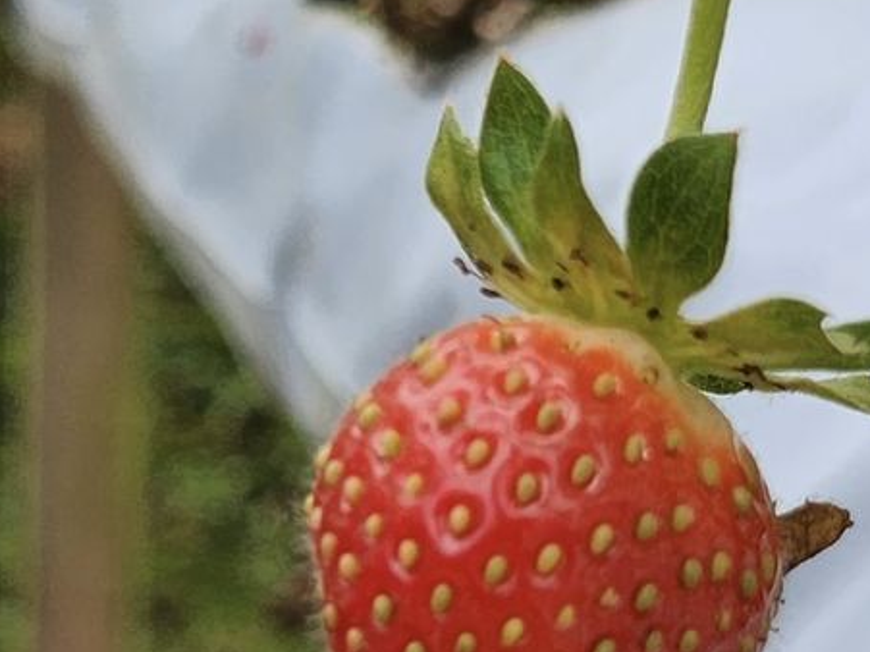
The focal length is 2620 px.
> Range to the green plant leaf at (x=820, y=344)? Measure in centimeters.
about 16.0 cm
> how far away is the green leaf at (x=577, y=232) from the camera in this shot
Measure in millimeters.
about 165 mm
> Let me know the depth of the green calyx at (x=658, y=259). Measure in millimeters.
about 164 mm
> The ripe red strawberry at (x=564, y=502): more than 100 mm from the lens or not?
yes
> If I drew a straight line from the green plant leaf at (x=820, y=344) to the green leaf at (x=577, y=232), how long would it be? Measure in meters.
about 0.017 m
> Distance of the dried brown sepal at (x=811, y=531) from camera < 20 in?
yes
